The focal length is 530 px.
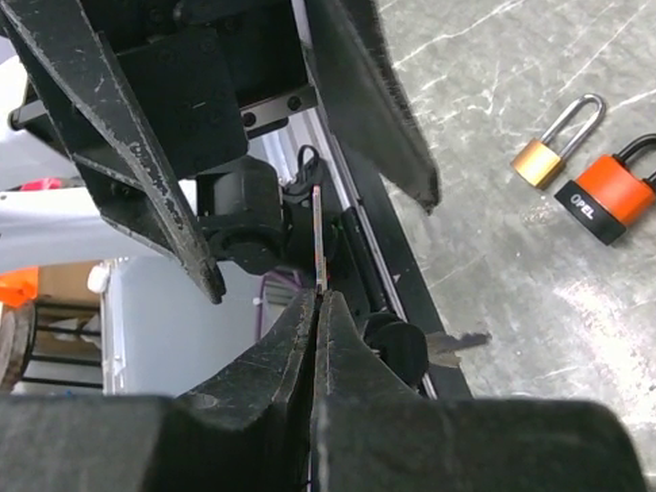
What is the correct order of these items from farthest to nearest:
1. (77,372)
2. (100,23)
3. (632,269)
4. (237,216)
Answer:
(77,372) > (237,216) > (632,269) > (100,23)

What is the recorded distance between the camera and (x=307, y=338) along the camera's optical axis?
10.6 cm

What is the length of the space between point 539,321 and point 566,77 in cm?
18.0

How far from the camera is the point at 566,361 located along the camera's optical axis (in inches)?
13.48

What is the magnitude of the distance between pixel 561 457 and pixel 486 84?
448mm

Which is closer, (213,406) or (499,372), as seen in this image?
(213,406)

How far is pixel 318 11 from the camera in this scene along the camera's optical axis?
172 mm

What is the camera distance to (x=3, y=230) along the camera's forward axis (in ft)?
1.327

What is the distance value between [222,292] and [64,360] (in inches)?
89.70

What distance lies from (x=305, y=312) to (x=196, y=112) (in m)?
0.100

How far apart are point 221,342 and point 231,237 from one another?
0.258m

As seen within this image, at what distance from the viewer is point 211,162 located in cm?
20.2

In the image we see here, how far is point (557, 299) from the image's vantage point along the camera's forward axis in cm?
35.5

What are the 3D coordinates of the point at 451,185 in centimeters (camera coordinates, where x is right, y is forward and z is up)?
(10.3, 44.3, 5.0)

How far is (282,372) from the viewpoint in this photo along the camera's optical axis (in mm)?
89

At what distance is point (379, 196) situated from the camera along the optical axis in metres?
0.508

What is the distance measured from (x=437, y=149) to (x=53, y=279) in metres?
2.151

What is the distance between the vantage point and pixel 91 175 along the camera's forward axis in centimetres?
18.1

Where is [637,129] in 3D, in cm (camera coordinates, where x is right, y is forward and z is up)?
(20.2, 33.9, 7.6)

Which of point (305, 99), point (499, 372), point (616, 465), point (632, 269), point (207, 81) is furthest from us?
point (499, 372)

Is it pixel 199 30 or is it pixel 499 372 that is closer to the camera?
pixel 199 30

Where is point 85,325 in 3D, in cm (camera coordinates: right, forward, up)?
(-104.8, 232.1, -34.2)
